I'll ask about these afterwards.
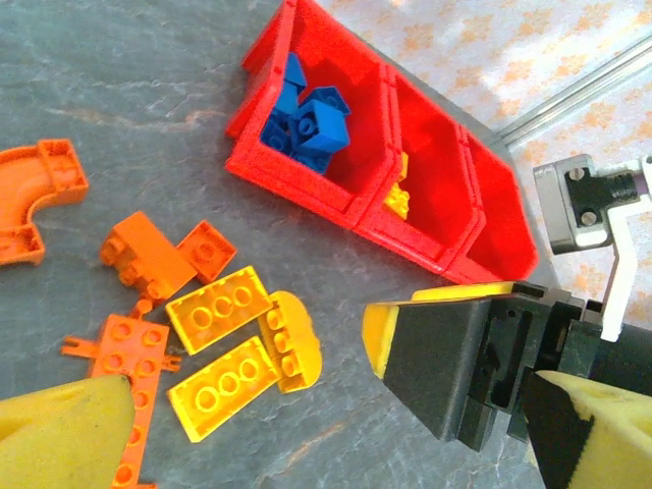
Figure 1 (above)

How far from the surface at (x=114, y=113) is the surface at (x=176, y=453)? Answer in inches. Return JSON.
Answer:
{"value_in": 8.7}
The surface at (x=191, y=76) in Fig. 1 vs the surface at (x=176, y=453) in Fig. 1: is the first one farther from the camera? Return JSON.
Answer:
{"value": true}
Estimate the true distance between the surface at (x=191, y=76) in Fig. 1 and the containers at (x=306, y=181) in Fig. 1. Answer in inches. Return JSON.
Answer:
{"value_in": 5.3}
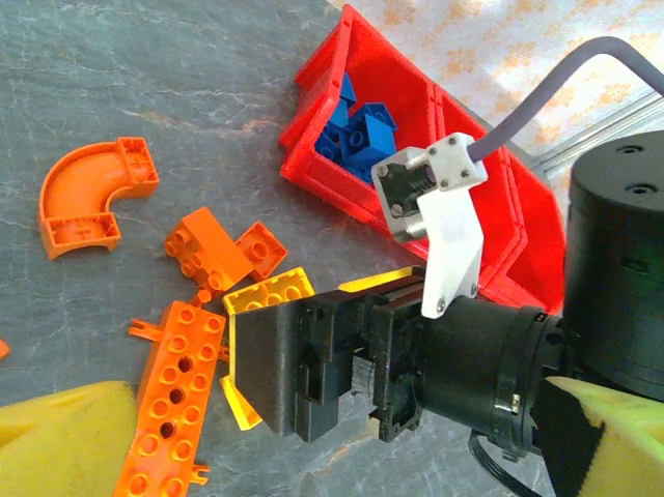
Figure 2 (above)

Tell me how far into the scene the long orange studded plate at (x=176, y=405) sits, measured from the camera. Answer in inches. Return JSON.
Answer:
{"value_in": 7.9}
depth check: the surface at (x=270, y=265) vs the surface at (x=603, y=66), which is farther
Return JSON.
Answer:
{"value": "surface at (x=603, y=66)"}
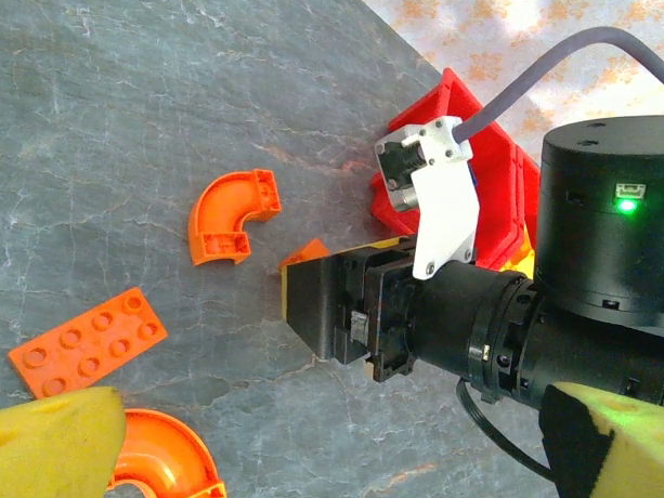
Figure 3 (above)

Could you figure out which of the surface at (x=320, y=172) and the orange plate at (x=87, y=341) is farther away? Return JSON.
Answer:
{"value": "surface at (x=320, y=172)"}
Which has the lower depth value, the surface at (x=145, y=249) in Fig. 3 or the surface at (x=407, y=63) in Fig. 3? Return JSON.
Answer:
{"value": "surface at (x=145, y=249) in Fig. 3"}
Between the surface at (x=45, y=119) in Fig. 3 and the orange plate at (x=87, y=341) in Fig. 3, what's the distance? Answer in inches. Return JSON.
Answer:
{"value_in": 5.1}
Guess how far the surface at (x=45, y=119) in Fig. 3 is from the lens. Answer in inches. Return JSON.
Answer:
{"value_in": 9.2}
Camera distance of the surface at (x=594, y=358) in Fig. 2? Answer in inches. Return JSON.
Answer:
{"value_in": 4.8}
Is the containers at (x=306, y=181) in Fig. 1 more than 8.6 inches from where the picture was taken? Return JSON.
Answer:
{"value": true}
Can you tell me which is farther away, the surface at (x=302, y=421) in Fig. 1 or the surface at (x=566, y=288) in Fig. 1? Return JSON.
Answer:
{"value": "surface at (x=566, y=288) in Fig. 1"}
